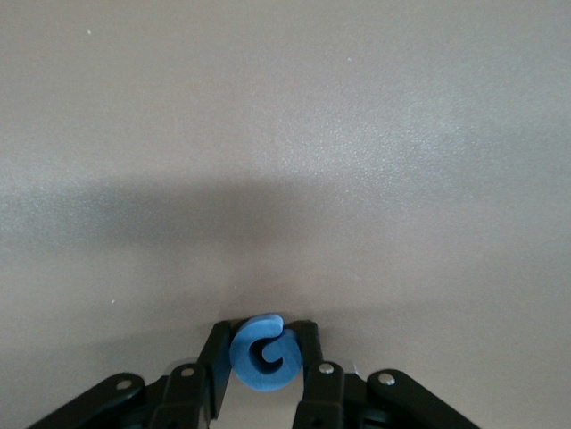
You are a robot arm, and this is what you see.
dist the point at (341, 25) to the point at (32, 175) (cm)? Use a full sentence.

Between the point at (341, 25) and the point at (32, 175), the distance is 14.9 centimeters.

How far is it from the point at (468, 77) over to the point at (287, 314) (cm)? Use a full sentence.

Taking depth into account, the point at (468, 77) and the point at (287, 314) are 13.2 centimeters apart.

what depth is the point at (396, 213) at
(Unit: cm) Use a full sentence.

Looking through the camera, the point at (396, 213) is about 15.5 centimeters away.

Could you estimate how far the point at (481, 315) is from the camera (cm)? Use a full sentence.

Along the camera's viewing axis, the point at (481, 315) is 16.0 centimeters out.

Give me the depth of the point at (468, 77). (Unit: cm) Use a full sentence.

The camera is separated from the point at (468, 77) by 15.0 centimeters.

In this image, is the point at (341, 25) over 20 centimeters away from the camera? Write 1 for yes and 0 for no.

0

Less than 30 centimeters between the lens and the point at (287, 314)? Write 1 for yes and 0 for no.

1

